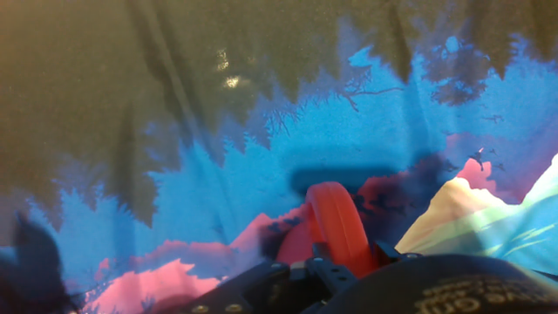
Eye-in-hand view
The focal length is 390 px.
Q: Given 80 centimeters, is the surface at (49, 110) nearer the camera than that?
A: yes
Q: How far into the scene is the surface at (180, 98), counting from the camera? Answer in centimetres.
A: Somewhere near 36.4 centimeters.
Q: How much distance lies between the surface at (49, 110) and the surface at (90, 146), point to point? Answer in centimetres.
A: Around 4.7 centimeters, point to point.
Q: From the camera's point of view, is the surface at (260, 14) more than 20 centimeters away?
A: yes
